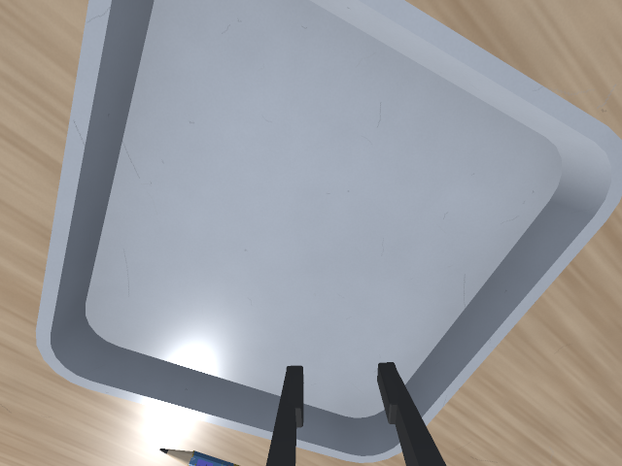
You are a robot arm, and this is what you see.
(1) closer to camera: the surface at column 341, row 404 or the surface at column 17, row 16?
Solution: The surface at column 17, row 16 sits closer.
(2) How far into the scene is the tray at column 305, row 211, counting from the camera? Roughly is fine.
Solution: Looks like 13 cm.
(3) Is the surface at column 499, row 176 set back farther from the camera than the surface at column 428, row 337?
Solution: no
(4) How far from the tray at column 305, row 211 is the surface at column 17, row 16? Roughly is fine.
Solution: Looks like 12 cm.
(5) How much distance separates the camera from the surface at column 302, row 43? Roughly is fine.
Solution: It's 11 cm away.
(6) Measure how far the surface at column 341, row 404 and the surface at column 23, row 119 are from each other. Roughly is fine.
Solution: Roughly 21 cm.
